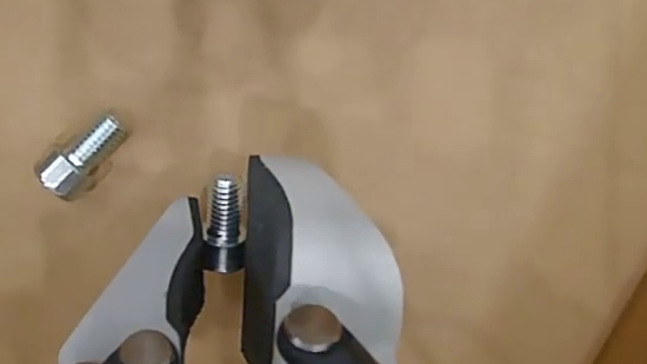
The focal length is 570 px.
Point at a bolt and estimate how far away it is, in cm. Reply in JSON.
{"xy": [222, 232], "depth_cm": 12.1}
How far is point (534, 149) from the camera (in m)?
0.15
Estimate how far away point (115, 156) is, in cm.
14.5
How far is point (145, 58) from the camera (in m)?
0.14
